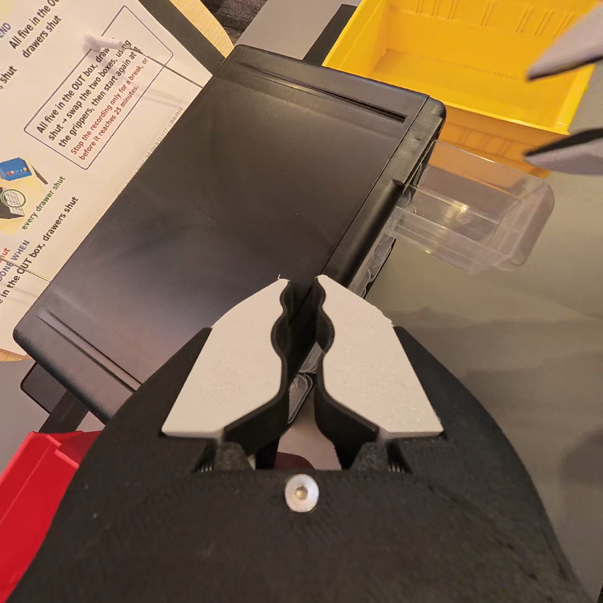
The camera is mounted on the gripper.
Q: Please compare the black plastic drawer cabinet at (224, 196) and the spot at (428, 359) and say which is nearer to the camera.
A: The spot at (428, 359).
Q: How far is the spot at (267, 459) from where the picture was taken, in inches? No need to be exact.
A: 10 in.
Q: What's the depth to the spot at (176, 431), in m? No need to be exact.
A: 0.06 m.
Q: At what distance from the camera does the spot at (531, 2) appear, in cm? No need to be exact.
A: 34 cm.
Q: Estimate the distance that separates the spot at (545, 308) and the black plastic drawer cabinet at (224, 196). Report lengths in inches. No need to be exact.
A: 15 in.
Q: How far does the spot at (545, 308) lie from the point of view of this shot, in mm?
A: 322 mm.
